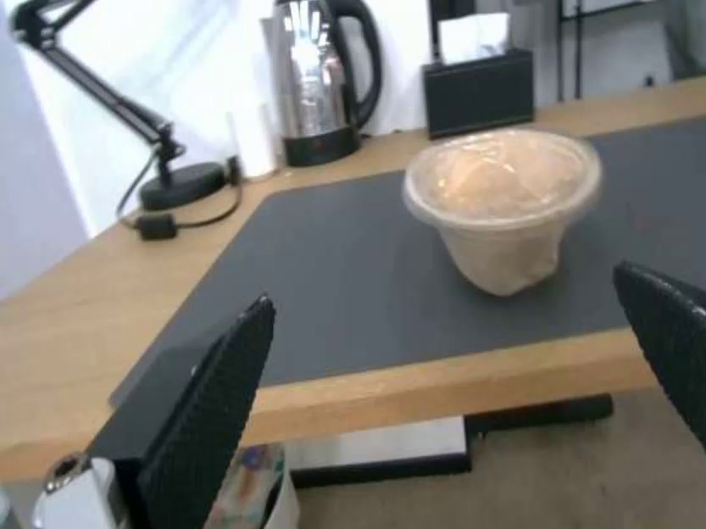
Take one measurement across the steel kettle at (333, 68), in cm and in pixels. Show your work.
Physical size: about 19.5 cm
Edge pixels: (273, 79), (380, 61)
Size in pixels = sqrt((380 - 273)^2 + (79 - 61)^2) = 109 px
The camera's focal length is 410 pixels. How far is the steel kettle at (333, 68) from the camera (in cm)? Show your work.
Depth = focal length * physical size / size in pixels = 410 * 19.5 / 109 = 73.3 cm
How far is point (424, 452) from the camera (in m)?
1.158
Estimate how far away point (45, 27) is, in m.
0.597
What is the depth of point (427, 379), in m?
0.236
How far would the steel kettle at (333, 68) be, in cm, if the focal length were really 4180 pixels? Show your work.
Depth = focal length * physical size / size in pixels = 4180 * 19.5 / 109 = 747.8 cm
